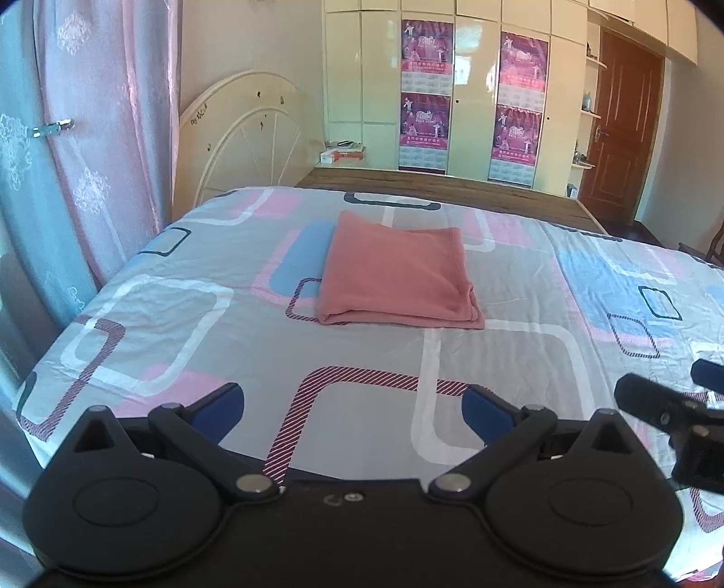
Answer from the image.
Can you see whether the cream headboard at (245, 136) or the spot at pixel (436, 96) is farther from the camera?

The spot at pixel (436, 96).

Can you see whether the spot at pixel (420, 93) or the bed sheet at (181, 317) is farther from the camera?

The spot at pixel (420, 93).

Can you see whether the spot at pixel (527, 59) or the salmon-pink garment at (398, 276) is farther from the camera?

The spot at pixel (527, 59).

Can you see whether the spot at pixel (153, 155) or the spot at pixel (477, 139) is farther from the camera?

The spot at pixel (477, 139).

